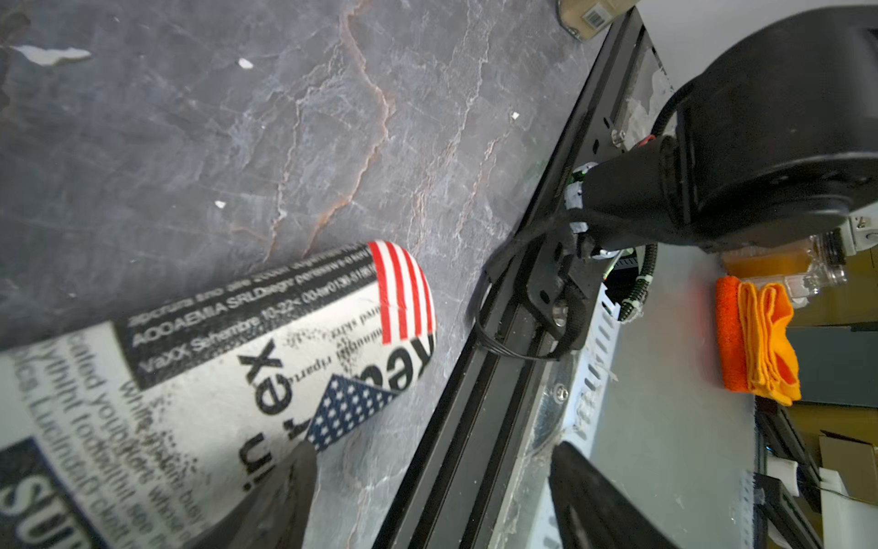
the cloth at (754, 313) width, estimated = 3 inches.
depth of the cloth at (754, 313) = 15 inches.
